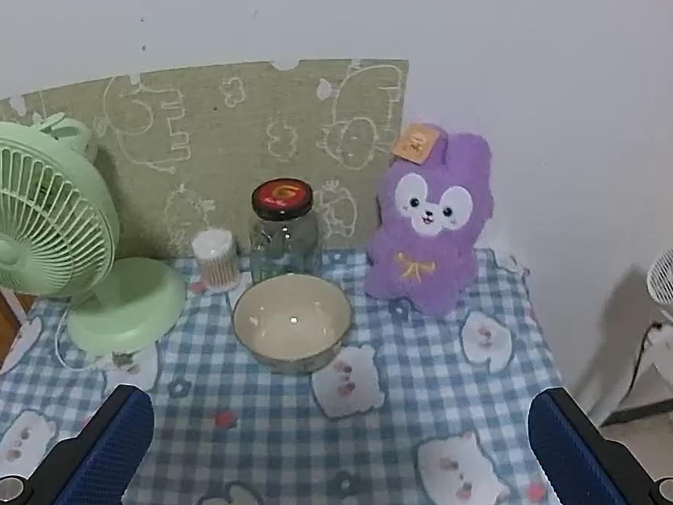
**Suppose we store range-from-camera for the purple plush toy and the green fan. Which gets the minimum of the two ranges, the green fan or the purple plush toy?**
the green fan

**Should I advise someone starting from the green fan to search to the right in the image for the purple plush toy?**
yes

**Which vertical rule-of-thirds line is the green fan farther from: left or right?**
right

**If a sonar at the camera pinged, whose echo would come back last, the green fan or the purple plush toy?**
the purple plush toy

